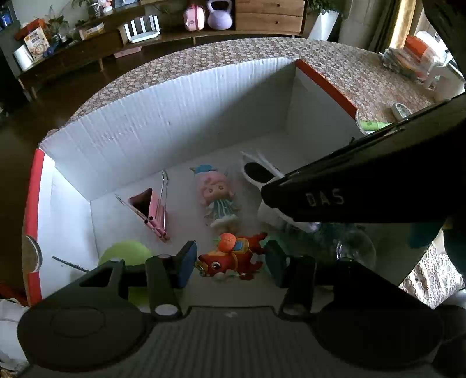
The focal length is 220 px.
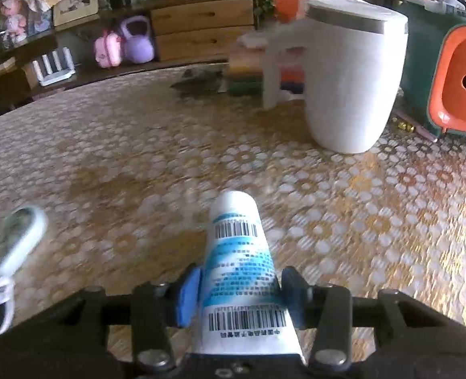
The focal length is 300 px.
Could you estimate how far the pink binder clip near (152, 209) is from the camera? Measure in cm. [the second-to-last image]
It's roughly 17.3 centimetres from the lens.
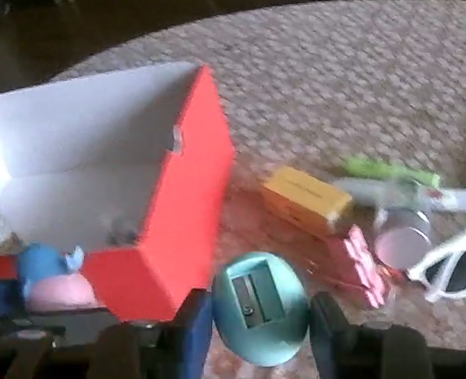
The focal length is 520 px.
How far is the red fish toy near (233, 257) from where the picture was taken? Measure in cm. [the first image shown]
Close to 14.1 centimetres.
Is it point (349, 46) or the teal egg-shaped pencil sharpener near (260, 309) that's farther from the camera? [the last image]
Looks like point (349, 46).
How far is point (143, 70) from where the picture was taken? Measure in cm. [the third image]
That's 45.4 centimetres.
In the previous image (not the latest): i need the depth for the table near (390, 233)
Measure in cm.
About 20.0 centimetres from the camera.
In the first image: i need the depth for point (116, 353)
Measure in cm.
The camera is 3.8 centimetres from point (116, 353).
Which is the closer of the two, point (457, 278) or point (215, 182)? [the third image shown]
Point (457, 278) is closer to the camera.
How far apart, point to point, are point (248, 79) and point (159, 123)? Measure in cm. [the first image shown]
It's about 9.8 centimetres.
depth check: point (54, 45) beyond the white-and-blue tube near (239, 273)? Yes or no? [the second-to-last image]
yes
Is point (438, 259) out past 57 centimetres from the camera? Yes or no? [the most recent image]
no
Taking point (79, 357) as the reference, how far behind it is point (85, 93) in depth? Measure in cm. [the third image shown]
It's 39.2 centimetres farther away.
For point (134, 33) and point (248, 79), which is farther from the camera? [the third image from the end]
Point (134, 33) is more distant.
